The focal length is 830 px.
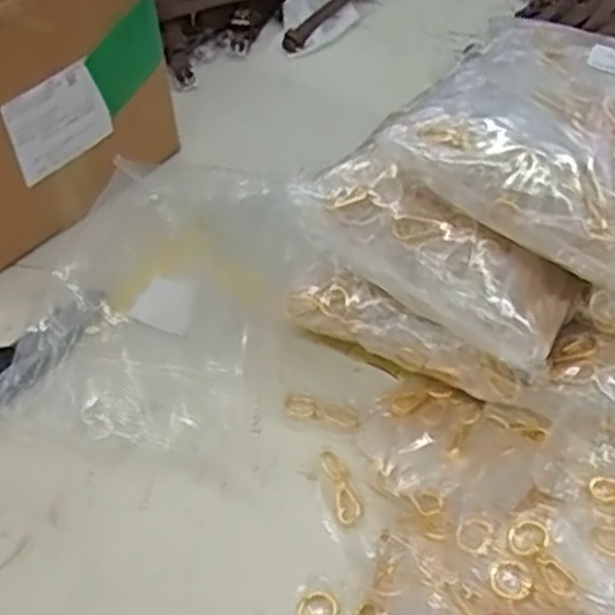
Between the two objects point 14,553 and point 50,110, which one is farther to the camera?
point 50,110

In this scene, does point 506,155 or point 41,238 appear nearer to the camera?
point 506,155

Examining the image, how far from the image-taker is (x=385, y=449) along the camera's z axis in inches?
20.45

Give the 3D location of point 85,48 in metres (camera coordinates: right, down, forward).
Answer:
(-0.168, -0.196, 0.649)

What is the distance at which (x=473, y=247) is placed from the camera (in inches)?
19.53

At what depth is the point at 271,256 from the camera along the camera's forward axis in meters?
0.612

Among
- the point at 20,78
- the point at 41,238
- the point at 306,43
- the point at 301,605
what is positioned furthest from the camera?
the point at 306,43

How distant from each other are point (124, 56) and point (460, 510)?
1.484ft

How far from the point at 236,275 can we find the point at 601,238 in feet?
0.882

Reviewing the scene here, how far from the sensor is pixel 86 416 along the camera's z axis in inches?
21.53

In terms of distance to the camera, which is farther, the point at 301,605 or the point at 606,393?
the point at 606,393

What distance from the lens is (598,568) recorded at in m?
0.417

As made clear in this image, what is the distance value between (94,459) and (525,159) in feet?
1.057

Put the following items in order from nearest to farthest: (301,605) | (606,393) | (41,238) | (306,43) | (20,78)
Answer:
1. (301,605)
2. (606,393)
3. (20,78)
4. (41,238)
5. (306,43)

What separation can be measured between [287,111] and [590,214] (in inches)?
19.10

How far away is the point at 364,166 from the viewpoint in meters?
0.524

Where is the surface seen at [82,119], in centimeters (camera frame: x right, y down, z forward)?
(-17.6, -14.7, 67.1)

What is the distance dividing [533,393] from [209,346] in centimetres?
22.7

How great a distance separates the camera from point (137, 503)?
515mm

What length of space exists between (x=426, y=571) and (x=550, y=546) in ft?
0.219

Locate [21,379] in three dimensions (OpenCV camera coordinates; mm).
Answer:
(-186, 47, 556)

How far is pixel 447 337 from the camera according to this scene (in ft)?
1.748

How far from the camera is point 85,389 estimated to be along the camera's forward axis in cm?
56.6
